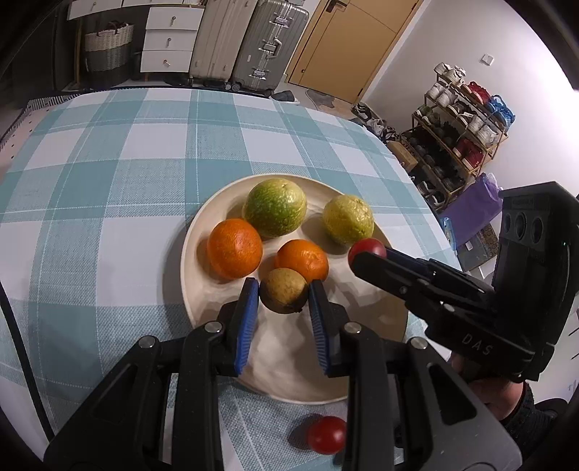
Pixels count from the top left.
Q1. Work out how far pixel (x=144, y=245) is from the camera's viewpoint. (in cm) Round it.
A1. About 17 centimeters.

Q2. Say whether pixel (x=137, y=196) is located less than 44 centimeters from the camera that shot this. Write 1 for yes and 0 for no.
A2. 1

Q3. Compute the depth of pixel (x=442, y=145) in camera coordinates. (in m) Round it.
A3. Depth: 1.50 meters.

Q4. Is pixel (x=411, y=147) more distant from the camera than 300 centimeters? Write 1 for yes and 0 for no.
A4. 0

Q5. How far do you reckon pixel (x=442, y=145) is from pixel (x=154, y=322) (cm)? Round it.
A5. Best guess: 217 centimeters.

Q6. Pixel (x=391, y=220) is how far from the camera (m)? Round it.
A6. Around 0.32 meters.

